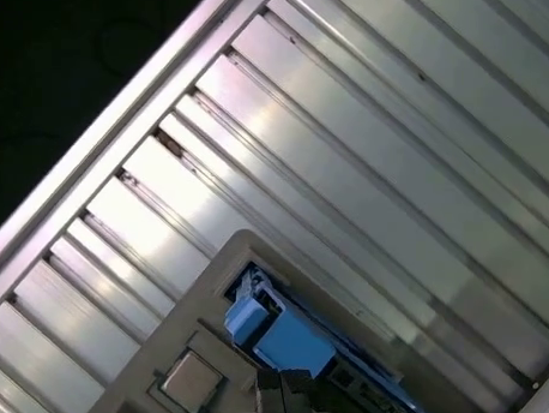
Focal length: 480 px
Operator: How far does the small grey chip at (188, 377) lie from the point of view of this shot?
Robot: 0.33 m
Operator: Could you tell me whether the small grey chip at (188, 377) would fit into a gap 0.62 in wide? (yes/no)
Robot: no
